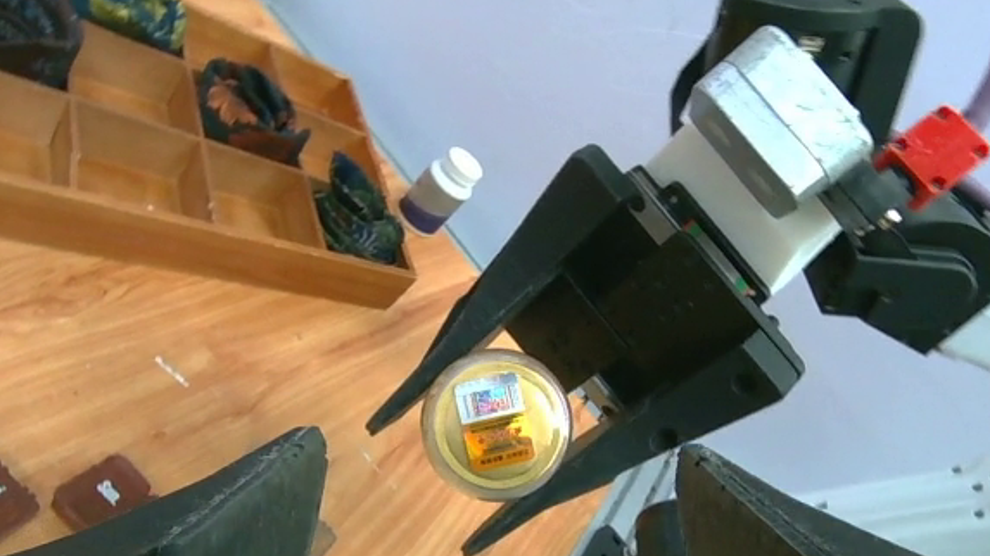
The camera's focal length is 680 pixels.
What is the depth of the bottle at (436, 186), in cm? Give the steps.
Physical size ≈ 4.9 cm
Endpoints: (422, 173), (458, 208)
Size in the image = √((458 - 422)² + (208 - 173)²) = 50 px
Depth = focal length · physical size / size in the image = 680 · 4.9 / 50 = 66.6 cm
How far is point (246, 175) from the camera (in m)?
0.528
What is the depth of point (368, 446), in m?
0.505
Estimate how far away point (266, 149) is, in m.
0.518
